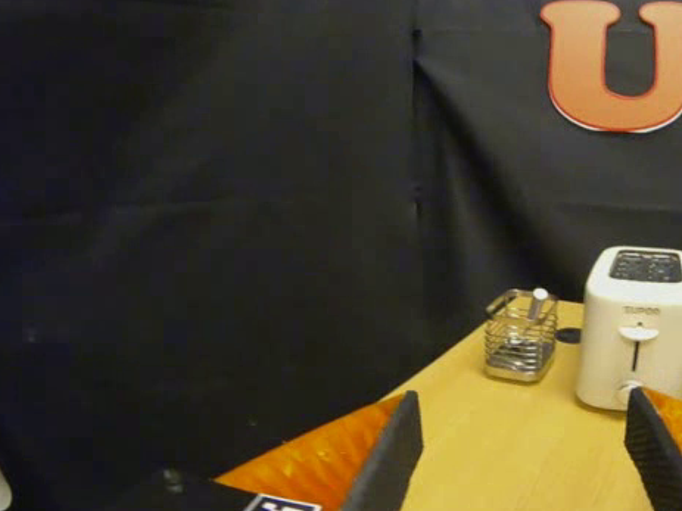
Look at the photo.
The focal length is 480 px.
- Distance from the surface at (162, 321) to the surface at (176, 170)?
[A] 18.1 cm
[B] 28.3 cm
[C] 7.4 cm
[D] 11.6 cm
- [B] 28.3 cm
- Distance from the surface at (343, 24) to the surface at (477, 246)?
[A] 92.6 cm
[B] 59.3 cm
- [B] 59.3 cm
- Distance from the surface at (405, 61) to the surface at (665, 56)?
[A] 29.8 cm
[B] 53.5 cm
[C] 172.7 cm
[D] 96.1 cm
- [B] 53.5 cm
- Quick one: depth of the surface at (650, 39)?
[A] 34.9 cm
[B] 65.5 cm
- [B] 65.5 cm
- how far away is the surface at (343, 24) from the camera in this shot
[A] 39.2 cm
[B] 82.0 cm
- [B] 82.0 cm
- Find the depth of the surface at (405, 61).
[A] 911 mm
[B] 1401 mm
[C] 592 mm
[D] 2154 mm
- [A] 911 mm
